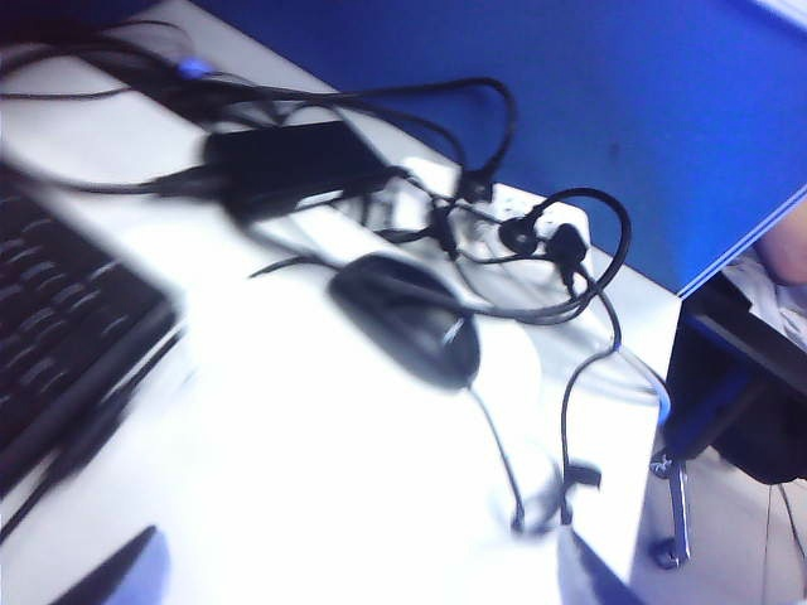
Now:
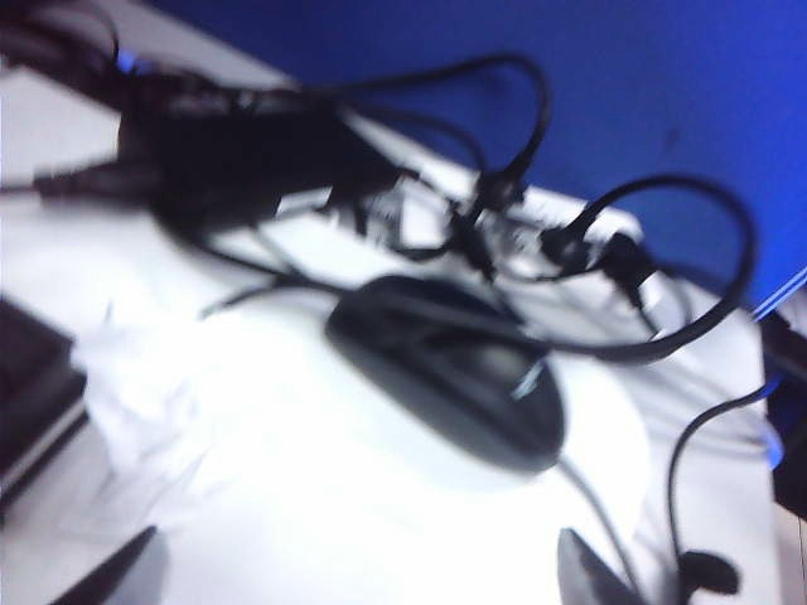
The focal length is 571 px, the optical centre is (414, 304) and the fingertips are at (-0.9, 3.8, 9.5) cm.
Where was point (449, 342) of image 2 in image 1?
[402, 304]
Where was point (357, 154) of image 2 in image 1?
[360, 161]
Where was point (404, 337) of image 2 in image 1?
[374, 299]
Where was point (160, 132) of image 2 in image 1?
[229, 147]
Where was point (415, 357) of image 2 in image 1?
[381, 313]
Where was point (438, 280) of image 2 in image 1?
[406, 261]
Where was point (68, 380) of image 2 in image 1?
[167, 315]
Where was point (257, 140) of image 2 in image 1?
[290, 152]
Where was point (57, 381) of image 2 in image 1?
[161, 314]
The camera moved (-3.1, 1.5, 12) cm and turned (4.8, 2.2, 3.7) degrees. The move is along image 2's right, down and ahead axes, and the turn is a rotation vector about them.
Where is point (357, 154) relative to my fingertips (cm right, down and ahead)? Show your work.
Match in image 1: (360, 161)
Lens distortion: small
Corrected for the turn = (360, 161) rotated by (-4.8, -2.2, -3.7) degrees = (331, 215)
Parallax in y = 215 - 154 = 61 px
Pixels from centre = 215 - 304 = -89 px
Depth = (focal length * move down - pixels from centre * move ahead) / parallax = (571 * 1.5 - (-89) * 12) / 61 = (856.5 - (-1068)) / 61 = 1924.5 / 61 = 31.5 cm
Right of the camera = (x - centre x) * depth / focal length = (357 - 414) * 31.5 / 571 = -3.1 cm
Down from the camera = (y - centre y) * depth / focal length = (154 - 304) * 31.5 / 571 = -8.3 cm
Offset = (right, down, depth) - fingertips = (-3.1, -8.3, 31.5) - (-0.9, 3.8, 9.5) = (-2.2, -12.1, 22.0) cm
Is that point where the fingertips would close? no
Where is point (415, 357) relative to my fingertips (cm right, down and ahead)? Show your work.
Match in image 1: (381, 313)
Lens distortion: small
Corrected for the turn = (381, 313) rotated by (-4.8, -2.2, -3.7) degrees = (361, 364)
Parallax in x = 361 - 415 = -54 px
Pixels from centre = 361 - 414 = -53 px
Depth = (focal length * move right - pixels from centre * move ahead) / parallax = (571 * (-3.1) - (-53) * 12) / (-54) = (-1770.1 - (-636)) / (-54) = -1134.1 / (-54) = 21.0 cm
Right of the camera = (x - centre x) * depth / focal length = (415 - 414) * 21.0 / 571 = 0.0 cm
Down from the camera = (y - centre y) * depth / focal length = (357 - 304) * 21.0 / 571 = 1.9 cm
Offset = (right, down, depth) - fingertips = (0.0, 1.9, 21.0) - (-0.9, 3.8, 9.5) = (0.9, -1.9, 11.5) cm
Is that point where the fingertips would close? no
